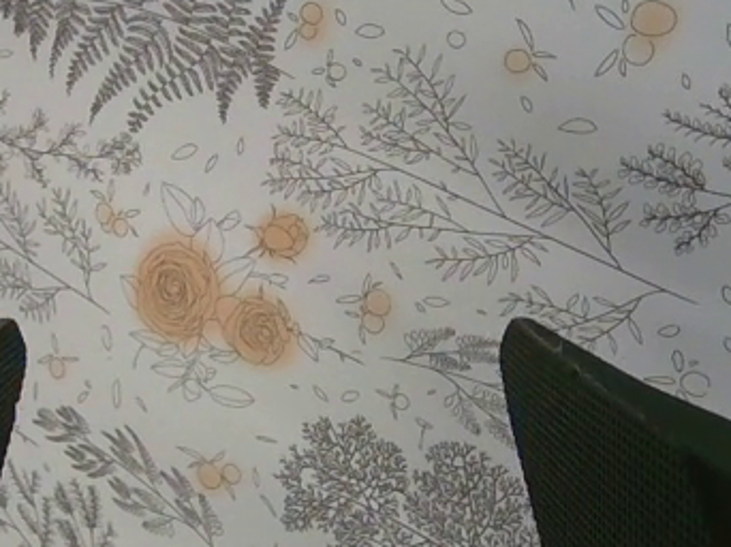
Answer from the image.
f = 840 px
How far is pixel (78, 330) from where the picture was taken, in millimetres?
I'd estimate 365 mm.
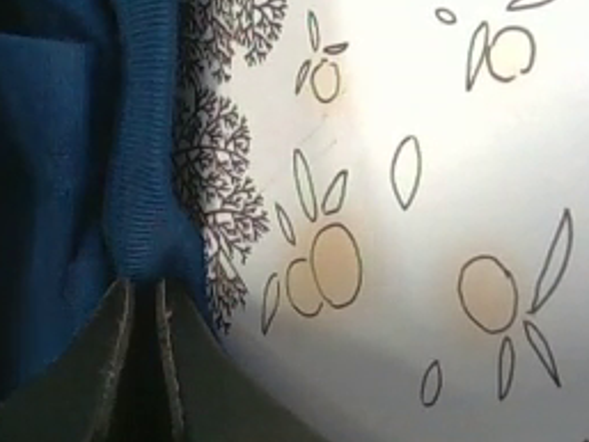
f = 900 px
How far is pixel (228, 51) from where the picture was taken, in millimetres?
I'd estimate 136 mm.
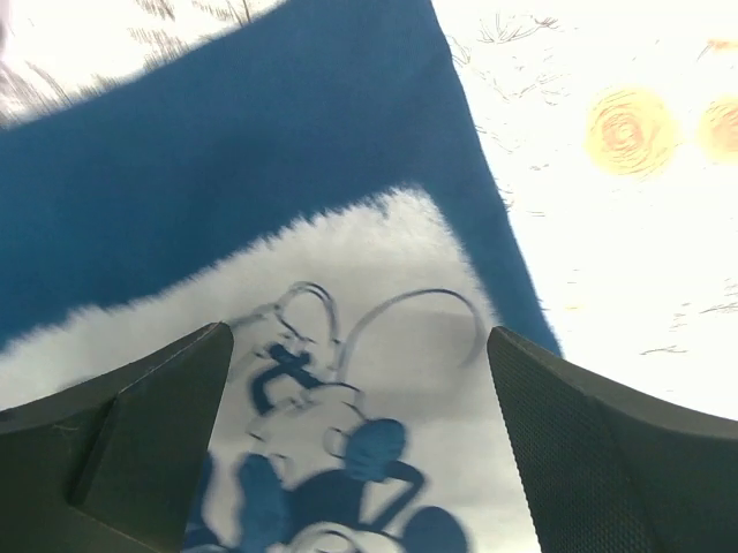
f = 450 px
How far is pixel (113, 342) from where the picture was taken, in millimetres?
I'd estimate 169 mm.
